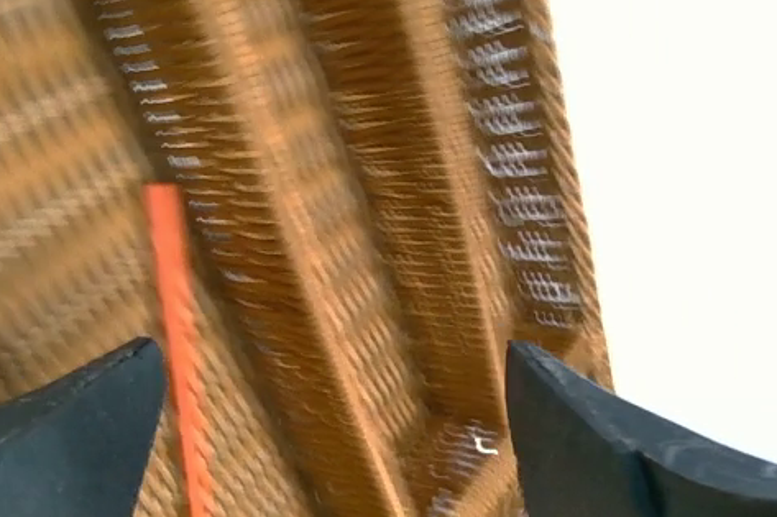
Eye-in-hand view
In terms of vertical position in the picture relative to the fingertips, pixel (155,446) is further down.
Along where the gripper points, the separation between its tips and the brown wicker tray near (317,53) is 15.4 centimeters.
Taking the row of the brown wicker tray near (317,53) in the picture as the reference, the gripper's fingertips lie below it.
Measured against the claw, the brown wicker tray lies left.
